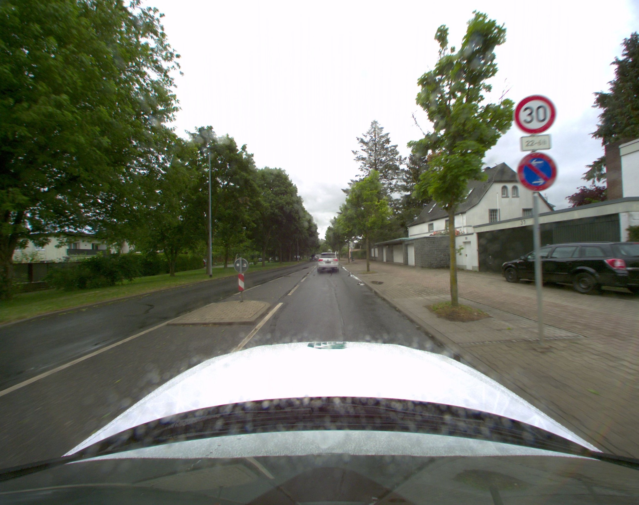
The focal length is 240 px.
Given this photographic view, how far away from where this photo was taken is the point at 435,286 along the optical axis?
367 inches

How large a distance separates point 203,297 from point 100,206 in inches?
335

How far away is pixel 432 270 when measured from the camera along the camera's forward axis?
15479 mm

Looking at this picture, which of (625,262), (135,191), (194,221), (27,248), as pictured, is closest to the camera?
(625,262)

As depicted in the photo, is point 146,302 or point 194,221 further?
point 194,221

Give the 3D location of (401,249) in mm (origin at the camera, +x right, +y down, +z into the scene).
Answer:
(8989, -187, 27715)

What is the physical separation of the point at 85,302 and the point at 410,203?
47573mm

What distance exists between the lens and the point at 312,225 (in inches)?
2059

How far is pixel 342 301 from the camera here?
7468 mm

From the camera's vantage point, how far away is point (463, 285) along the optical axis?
908 centimetres

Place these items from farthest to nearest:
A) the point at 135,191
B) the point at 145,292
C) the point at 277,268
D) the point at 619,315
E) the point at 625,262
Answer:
the point at 277,268 > the point at 135,191 > the point at 145,292 > the point at 625,262 > the point at 619,315

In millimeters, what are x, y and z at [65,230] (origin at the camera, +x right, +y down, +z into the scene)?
(-15137, -1174, 13997)

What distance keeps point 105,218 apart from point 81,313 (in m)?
11.4

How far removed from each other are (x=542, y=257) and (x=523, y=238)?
4.57 metres

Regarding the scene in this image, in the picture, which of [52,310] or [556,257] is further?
[556,257]

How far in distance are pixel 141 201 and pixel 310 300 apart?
459 inches

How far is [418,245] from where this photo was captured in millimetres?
19703

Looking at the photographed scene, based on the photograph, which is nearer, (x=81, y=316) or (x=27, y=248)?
(x=81, y=316)

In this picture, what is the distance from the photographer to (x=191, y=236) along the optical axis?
67.0 ft

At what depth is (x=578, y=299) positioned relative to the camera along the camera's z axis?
597 centimetres

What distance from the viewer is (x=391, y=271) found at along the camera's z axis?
16.7m

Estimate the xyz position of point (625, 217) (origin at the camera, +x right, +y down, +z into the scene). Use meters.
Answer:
(9.88, -1.07, 7.83)

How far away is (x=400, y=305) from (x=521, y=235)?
9.89 m
